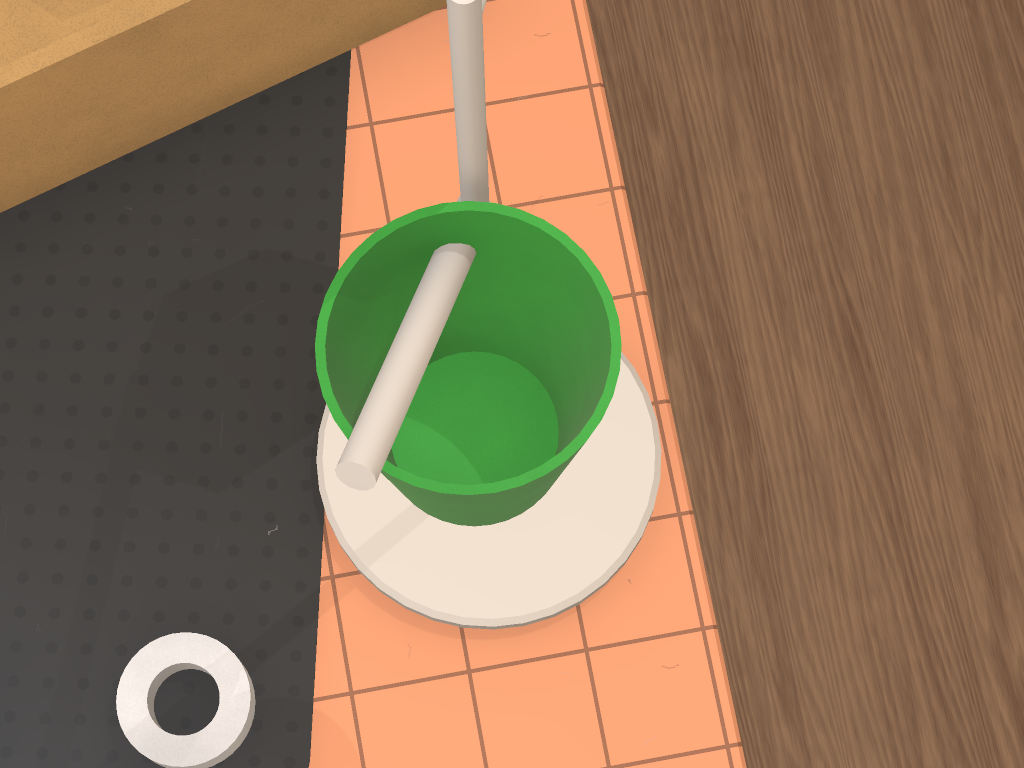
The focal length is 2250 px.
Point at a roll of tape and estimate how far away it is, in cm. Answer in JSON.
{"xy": [146, 686], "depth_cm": 98.9}
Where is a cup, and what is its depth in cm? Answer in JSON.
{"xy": [487, 360], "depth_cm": 76.1}
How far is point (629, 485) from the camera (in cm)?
101.7
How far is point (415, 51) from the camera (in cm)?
109.2
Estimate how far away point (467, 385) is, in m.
0.758
